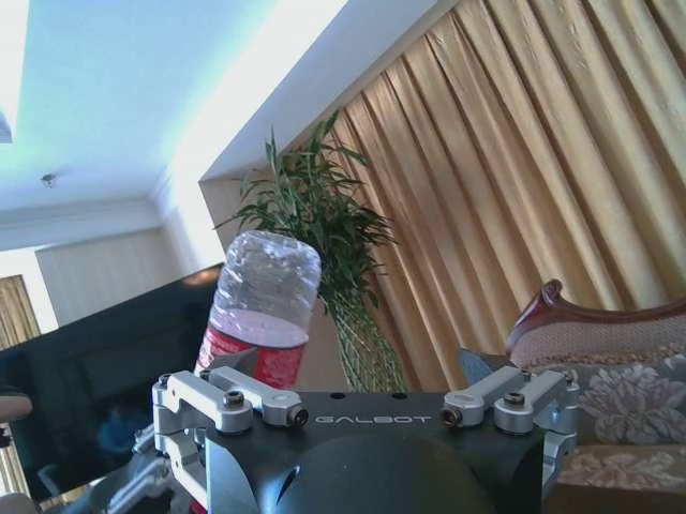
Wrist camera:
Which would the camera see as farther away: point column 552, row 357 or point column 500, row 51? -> point column 500, row 51
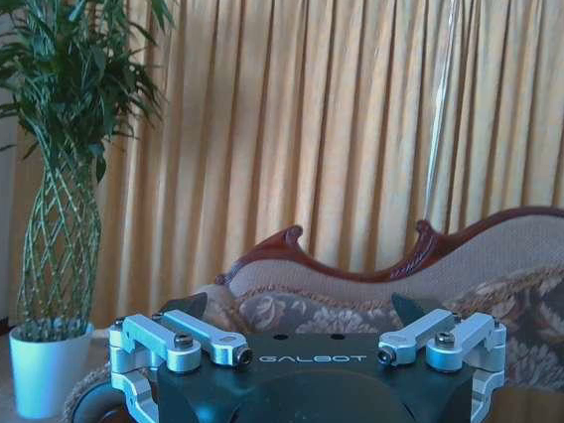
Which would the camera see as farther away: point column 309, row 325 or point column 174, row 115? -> point column 174, row 115
